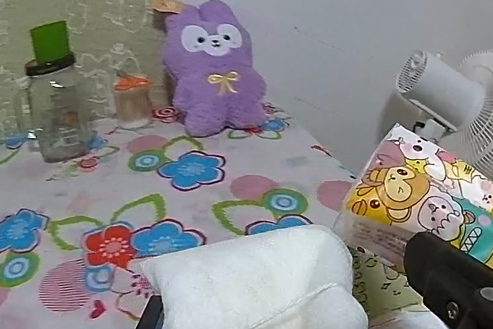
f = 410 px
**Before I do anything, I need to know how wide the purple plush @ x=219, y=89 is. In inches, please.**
4.7 in

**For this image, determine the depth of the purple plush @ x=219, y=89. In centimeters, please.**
55.6 cm

